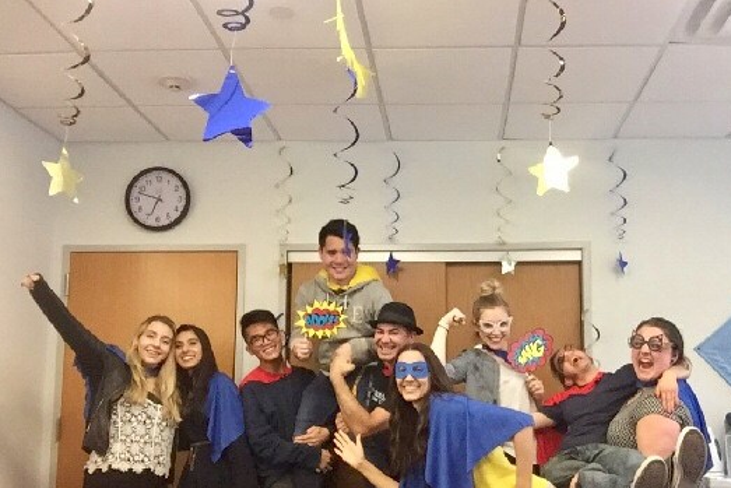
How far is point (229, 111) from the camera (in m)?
2.293
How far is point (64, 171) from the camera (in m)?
2.863
